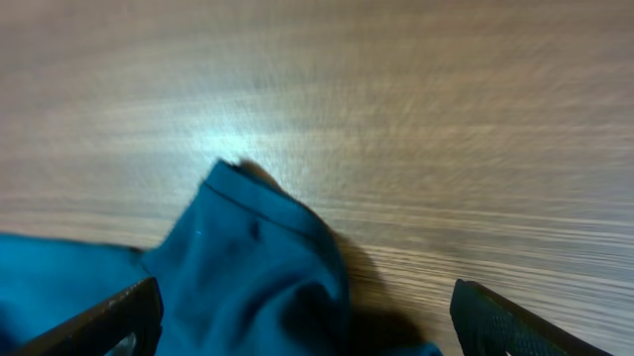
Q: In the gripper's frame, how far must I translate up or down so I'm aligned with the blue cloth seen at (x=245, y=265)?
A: 67 mm down.
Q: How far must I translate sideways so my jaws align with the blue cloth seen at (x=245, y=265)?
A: 45 mm to the left.
